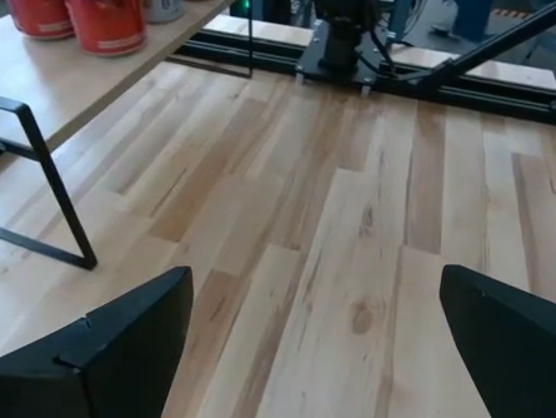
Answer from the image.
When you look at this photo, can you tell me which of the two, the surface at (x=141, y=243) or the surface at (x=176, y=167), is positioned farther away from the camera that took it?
I think the surface at (x=176, y=167).
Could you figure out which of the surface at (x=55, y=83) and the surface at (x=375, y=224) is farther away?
It would be the surface at (x=375, y=224).
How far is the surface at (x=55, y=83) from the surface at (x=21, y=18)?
About 97 mm apart.
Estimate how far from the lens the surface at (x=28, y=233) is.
Estimated at 428 mm.
